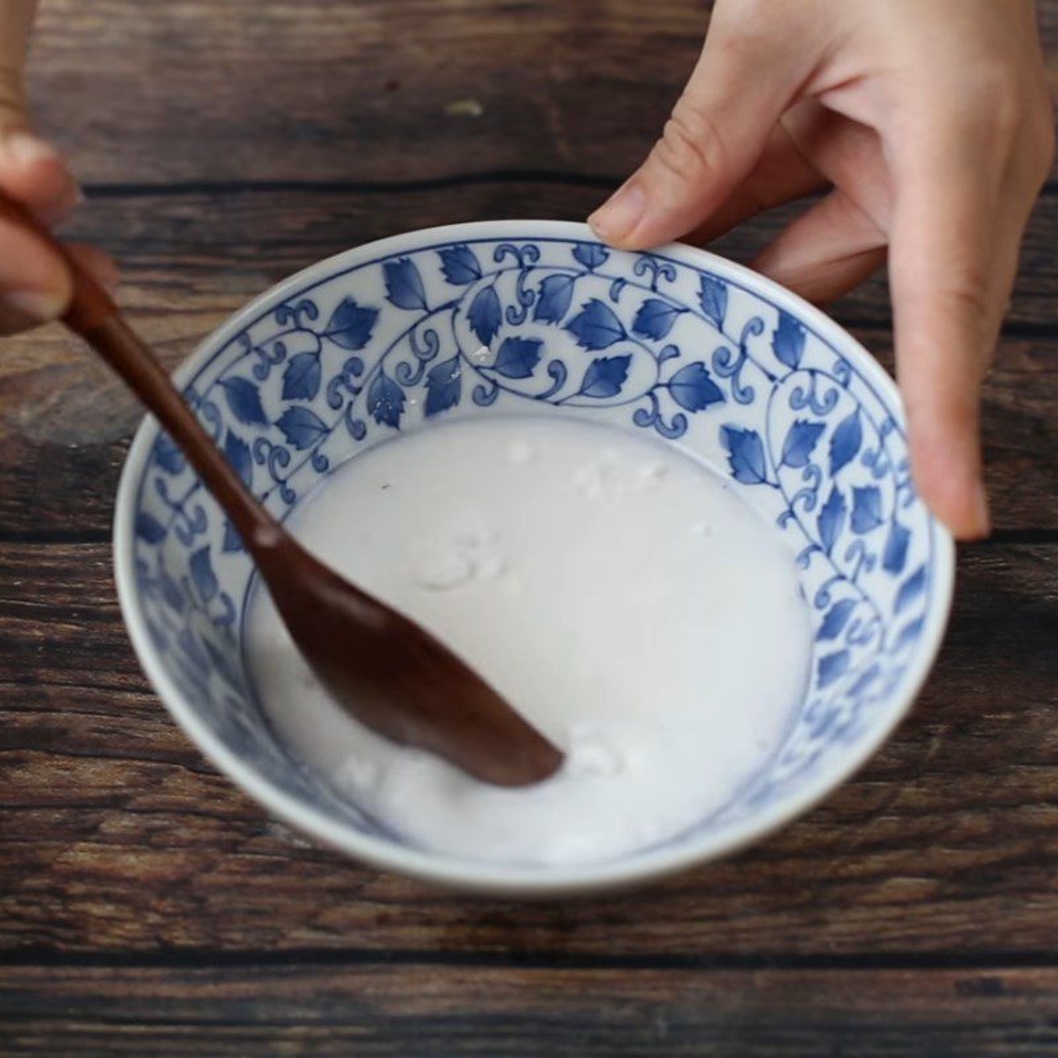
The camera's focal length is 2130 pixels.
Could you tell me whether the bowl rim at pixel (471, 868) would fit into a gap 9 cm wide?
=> no
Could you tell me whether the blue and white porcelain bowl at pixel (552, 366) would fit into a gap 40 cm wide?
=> yes
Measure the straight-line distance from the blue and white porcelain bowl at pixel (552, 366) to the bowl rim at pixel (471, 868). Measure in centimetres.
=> approx. 16.4 cm
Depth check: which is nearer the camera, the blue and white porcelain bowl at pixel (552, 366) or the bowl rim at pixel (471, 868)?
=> the bowl rim
